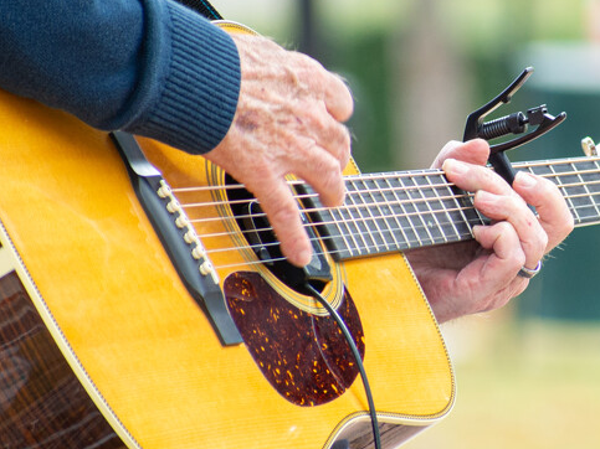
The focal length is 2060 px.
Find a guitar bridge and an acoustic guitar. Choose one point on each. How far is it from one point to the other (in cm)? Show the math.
Guitar bridge: at (178, 238), depth ≈ 140.5 cm
Acoustic guitar: at (139, 314), depth ≈ 134.9 cm
Gap across the image ≈ 5.4 cm
Depth gap = 140.5 − 134.9 = 5.6 cm
Distance = √(gap across the image² + depth gap²) = √(5.4² + 5.6²) = 7.8 cm
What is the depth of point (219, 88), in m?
1.375
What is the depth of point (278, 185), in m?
1.439
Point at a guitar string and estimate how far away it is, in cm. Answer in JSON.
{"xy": [381, 236], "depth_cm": 162.4}
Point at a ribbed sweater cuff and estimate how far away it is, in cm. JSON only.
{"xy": [193, 84], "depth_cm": 136.1}
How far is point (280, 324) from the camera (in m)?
1.455
